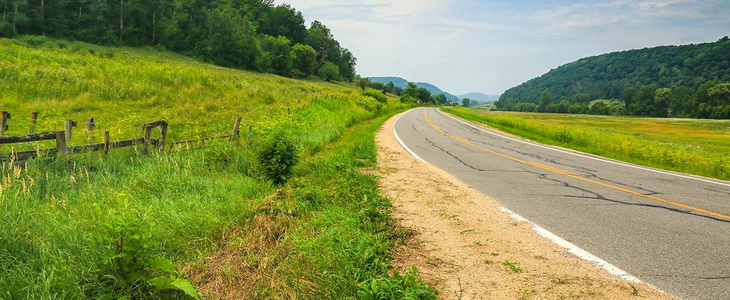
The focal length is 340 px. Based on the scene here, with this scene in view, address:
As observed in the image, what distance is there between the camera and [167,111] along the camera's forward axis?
703 inches

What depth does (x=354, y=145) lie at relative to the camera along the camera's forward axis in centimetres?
1247

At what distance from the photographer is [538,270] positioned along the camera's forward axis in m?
3.78

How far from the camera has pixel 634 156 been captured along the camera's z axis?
40.7 ft

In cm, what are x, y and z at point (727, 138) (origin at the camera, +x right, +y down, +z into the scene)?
(3443, -107, 3269)

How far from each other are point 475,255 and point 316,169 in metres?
4.83

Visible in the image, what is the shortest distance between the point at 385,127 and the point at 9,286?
64.0ft

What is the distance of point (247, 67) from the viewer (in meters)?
70.7

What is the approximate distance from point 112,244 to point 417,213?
13.5 feet

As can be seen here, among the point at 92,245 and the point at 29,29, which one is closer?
the point at 92,245

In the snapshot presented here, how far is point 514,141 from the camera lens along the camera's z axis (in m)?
16.6

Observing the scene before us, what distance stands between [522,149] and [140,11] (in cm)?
7314

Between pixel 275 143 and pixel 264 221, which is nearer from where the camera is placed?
pixel 264 221

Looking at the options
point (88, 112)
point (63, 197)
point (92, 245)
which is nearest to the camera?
point (92, 245)

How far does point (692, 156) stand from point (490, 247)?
11.4 m

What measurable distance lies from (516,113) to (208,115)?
75.6m

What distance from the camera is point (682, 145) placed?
23.3m

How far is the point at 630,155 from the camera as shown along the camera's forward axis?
497 inches

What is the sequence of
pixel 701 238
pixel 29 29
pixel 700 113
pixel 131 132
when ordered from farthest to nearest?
pixel 700 113 > pixel 29 29 > pixel 131 132 > pixel 701 238

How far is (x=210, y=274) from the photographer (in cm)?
386

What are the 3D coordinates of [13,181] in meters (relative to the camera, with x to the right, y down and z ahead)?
(-5.54, 0.49, 5.42)

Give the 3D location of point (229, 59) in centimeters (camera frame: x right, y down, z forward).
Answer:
(-2726, -1811, 6906)

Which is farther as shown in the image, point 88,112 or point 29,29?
point 29,29
